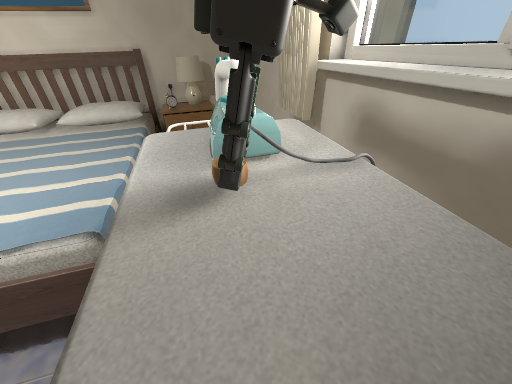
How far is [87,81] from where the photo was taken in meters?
2.063

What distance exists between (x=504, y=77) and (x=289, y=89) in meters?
0.878

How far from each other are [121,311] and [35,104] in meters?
2.869

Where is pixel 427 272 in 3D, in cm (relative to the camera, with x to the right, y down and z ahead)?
(14.3, 6.7, 18.7)

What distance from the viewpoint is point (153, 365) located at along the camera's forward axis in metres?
0.137

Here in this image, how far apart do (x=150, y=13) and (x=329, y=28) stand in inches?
96.69

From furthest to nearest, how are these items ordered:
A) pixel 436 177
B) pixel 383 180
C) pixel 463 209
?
pixel 436 177
pixel 463 209
pixel 383 180

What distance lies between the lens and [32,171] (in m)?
1.182

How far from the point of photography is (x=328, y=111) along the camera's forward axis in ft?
3.489

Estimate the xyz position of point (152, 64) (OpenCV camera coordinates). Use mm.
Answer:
(-999, -1231, 2166)

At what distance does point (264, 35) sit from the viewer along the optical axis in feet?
0.561

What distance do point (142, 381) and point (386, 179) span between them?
33.5cm

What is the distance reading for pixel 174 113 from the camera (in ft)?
6.903

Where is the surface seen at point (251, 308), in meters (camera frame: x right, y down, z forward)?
(-0.003, 0.086, 0.166)

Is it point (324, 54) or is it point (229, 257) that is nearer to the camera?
point (229, 257)

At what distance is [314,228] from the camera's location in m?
0.235

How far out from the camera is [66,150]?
4.660 ft

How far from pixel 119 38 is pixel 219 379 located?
266.9 cm

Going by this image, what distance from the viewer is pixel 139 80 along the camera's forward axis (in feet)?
7.229

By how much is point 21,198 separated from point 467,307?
4.633 feet

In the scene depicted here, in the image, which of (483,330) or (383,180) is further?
(383,180)

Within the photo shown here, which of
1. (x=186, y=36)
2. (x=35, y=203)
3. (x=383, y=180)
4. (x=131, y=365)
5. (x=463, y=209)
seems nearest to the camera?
(x=131, y=365)

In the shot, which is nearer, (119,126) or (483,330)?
(483,330)
